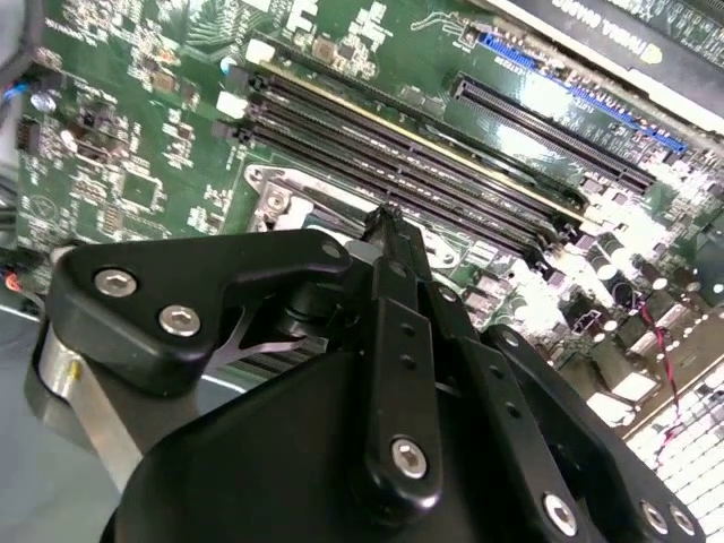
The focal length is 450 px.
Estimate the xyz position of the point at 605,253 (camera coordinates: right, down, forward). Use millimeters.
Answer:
(113, -6, 205)

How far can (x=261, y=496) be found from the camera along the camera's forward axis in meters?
0.058

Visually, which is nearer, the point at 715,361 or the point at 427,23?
the point at 427,23

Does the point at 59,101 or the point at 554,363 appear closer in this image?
the point at 59,101

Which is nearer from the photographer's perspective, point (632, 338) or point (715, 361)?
point (715, 361)

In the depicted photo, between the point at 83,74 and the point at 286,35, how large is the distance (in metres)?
0.083

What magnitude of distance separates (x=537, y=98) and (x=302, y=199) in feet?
0.334

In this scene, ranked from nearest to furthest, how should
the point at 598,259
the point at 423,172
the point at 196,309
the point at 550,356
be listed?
the point at 196,309 < the point at 423,172 < the point at 598,259 < the point at 550,356

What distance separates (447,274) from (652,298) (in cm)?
10.1

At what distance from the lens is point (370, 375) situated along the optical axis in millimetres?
79

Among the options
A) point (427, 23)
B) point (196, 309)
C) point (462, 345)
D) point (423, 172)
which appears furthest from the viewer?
point (423, 172)

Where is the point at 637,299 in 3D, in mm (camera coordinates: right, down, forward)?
(125, 14, 200)

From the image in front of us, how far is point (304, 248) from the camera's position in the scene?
11.0cm

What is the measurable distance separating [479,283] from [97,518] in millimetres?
188

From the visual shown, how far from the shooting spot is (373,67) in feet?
0.552

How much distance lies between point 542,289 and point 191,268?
0.181 meters

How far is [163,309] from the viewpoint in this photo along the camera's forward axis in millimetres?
74

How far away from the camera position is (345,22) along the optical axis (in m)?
0.161

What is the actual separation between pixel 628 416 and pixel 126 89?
0.272 meters

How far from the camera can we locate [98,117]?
0.178 metres

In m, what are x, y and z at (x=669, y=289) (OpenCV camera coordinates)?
(0.146, 0.010, 0.210)

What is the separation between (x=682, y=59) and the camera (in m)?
0.102

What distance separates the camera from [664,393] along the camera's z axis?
8.24 inches
